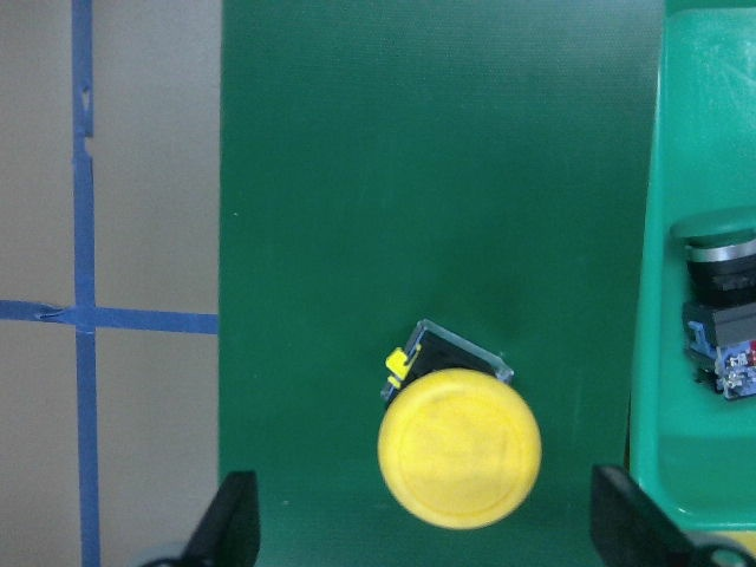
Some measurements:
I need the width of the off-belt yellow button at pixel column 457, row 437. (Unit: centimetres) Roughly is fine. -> 4 centimeters
